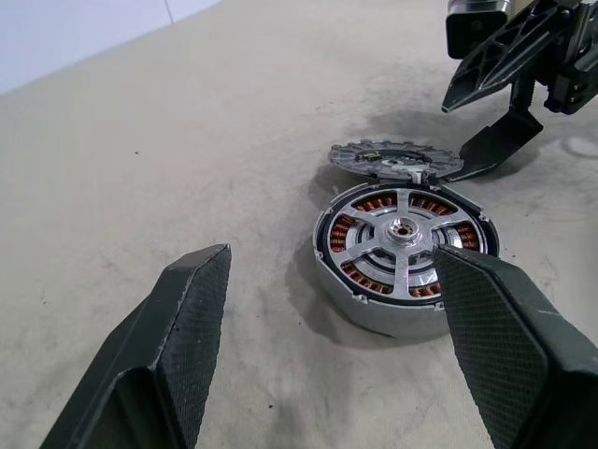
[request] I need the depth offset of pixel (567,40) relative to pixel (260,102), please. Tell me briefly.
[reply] Roughly -195 mm.
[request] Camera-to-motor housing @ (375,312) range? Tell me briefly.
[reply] I'd say 167 mm.
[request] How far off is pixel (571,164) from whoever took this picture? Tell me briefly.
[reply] 258 mm, roughly.
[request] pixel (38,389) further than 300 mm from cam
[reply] no
